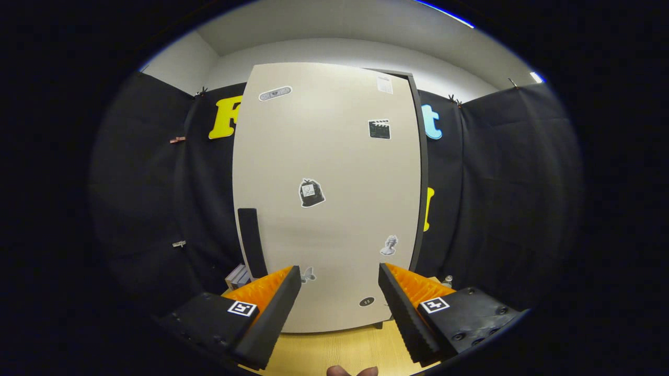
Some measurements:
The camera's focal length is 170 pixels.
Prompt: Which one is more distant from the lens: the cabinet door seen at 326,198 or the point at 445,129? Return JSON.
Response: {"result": "point at 445,129"}

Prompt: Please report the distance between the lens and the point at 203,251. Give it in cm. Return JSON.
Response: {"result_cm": 74.1}

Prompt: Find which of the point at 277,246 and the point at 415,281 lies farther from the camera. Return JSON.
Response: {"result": "point at 277,246"}

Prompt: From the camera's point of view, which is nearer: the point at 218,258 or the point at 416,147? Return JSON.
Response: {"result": "point at 416,147"}

